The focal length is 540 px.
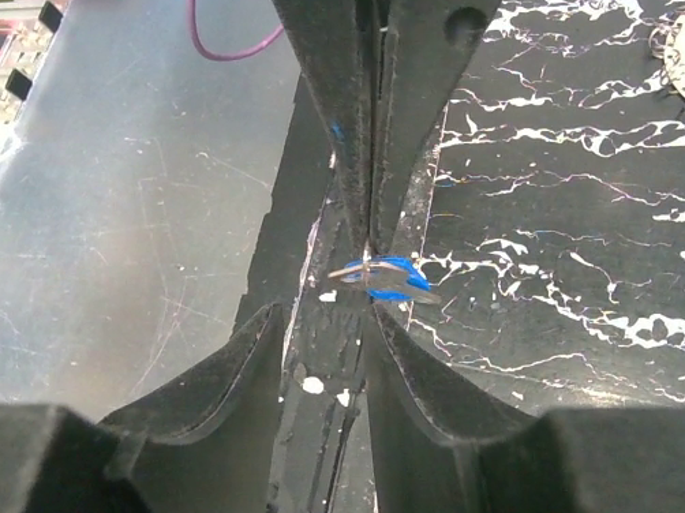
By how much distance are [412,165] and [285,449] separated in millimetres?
356

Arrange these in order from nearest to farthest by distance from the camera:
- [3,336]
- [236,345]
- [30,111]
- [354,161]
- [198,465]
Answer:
[198,465] → [236,345] → [354,161] → [3,336] → [30,111]

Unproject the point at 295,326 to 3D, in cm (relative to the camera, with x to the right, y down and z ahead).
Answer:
(-4.1, 6.1, 46.8)

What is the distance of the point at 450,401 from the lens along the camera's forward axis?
0.083 m

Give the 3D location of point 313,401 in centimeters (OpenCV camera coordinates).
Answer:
(-2.4, 12.0, 44.3)

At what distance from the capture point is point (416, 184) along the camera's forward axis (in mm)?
482

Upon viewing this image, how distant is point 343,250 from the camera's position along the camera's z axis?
0.479m

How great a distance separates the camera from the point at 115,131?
0.606 meters

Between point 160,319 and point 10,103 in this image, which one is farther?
point 10,103

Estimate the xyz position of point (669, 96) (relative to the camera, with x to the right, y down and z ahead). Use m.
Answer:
(0.273, -0.134, 0.447)

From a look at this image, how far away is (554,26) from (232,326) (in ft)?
1.338

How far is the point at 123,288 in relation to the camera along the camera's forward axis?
52.8cm

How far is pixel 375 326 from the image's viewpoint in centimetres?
12.6

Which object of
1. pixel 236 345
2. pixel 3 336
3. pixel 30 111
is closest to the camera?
pixel 236 345

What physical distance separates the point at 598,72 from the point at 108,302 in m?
0.507

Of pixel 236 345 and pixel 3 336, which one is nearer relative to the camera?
pixel 236 345

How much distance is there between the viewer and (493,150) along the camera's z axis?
0.473 metres

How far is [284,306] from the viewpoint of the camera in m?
0.476

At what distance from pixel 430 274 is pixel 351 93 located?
343 millimetres

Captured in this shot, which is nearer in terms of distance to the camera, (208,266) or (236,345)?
(236,345)

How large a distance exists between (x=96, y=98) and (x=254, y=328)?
61.8 cm

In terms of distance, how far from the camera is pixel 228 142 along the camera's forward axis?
555 millimetres

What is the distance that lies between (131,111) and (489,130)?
1.318 ft
